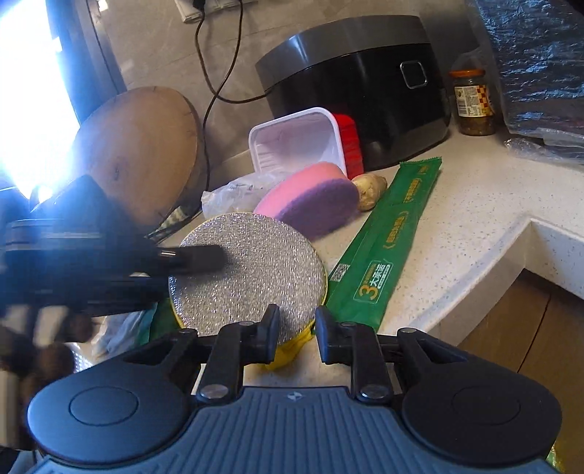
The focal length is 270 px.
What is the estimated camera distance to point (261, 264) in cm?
16.3

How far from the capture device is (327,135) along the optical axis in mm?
317

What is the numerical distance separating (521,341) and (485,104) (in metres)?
0.353

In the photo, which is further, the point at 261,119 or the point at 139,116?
the point at 261,119

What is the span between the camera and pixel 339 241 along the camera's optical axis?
0.811ft

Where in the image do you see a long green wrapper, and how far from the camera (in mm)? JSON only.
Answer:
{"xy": [387, 241], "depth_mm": 194}

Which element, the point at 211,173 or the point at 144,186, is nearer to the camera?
the point at 144,186

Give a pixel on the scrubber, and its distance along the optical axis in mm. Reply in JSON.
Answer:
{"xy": [248, 270], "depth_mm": 161}

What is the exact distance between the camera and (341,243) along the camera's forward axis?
0.244m

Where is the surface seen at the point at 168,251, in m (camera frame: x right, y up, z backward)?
(-0.074, -0.003, -0.148)

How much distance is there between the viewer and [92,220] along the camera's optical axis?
31.7cm

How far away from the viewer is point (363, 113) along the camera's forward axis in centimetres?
32.0

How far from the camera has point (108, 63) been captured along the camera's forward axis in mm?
458

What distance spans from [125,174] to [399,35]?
0.532 metres

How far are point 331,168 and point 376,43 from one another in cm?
20.7

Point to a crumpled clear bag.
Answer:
[234,193]

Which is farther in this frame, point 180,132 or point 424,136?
point 180,132

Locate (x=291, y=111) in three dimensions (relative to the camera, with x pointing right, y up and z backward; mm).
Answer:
(-5, 222, -408)

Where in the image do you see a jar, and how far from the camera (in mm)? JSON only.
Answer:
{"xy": [473, 106], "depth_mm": 326}

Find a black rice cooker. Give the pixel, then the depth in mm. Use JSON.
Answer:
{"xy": [365, 91], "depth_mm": 303}

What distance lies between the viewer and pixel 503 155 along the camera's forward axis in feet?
0.875

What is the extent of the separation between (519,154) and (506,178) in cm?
8.7

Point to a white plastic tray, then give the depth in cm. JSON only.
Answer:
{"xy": [296, 142], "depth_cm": 36.9}
